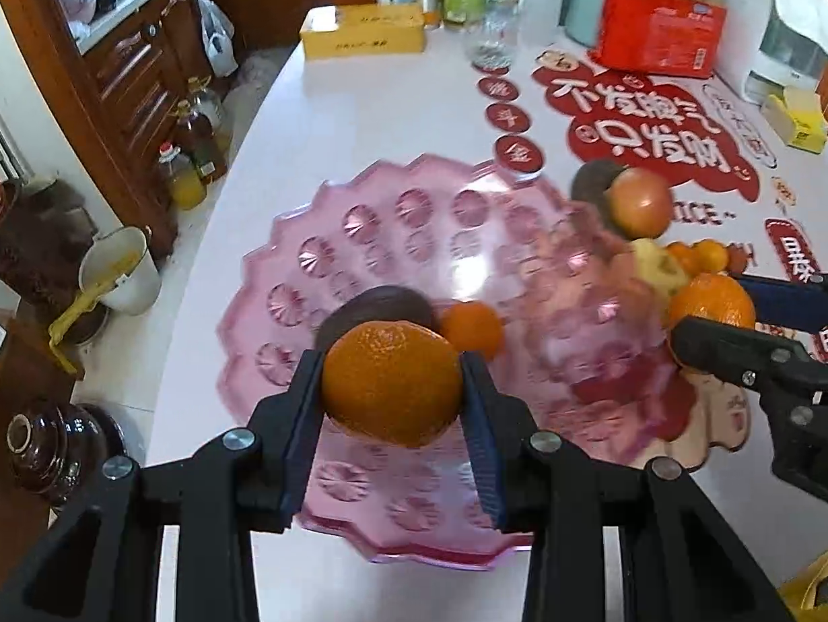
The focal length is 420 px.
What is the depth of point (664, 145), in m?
0.430
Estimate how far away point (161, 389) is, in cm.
28.0
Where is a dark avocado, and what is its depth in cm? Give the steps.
Position in the image: (386, 301)
Edges: (320, 324), (430, 303)
Span in pixels = √((430 − 320)² + (324 − 303)²) = 112 px
True span ≈ 7.2 cm
Depth = focal length × true span / span in pixels = 420 × 7.2 / 112 = 27.0 cm
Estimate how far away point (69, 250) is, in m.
1.043
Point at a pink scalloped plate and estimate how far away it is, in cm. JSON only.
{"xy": [441, 228], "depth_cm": 32.1}
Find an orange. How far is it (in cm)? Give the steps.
Position in the image: (393, 377)
Edges: (376, 438), (411, 322)
Span in pixels = √((411 − 376)² + (438 − 322)²) = 121 px
True span ≈ 3.2 cm
Depth = focal length × true span / span in pixels = 420 × 3.2 / 121 = 11.1 cm
